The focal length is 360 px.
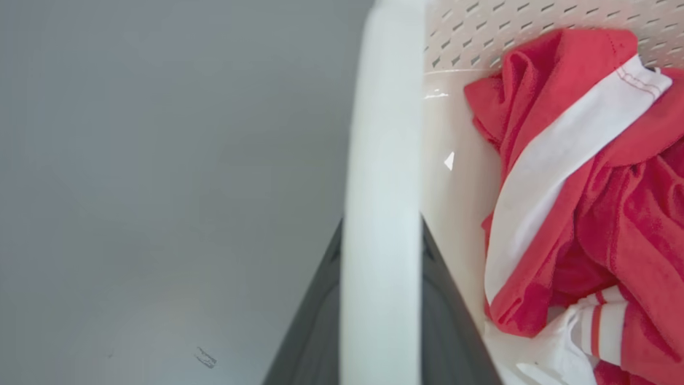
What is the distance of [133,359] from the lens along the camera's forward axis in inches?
13.09

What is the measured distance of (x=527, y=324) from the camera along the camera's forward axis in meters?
0.158

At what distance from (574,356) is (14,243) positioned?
432 millimetres

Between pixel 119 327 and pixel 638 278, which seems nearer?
pixel 638 278

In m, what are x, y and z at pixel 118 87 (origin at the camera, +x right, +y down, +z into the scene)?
(-0.219, -0.104, 0.360)

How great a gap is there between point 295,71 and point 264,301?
231 millimetres

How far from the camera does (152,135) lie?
14.15 inches

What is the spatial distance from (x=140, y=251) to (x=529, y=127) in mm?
343

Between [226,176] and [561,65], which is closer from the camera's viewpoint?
[561,65]

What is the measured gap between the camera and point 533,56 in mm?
160

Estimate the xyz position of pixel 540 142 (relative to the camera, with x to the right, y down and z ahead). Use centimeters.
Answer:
(8.5, -2.1, 14.5)

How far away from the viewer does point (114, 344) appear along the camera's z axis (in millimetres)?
332

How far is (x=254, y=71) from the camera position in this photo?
375 millimetres

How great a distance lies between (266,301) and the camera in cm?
32.5

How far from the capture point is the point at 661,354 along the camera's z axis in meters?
0.137

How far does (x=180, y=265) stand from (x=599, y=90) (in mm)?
342

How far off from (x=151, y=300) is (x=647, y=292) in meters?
0.367

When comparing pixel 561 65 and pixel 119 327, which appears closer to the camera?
pixel 561 65

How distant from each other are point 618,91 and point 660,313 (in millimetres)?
95

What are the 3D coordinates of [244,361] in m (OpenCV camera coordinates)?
(-0.089, 0.155, 0.334)

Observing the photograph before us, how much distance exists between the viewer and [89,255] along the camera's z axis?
338 mm
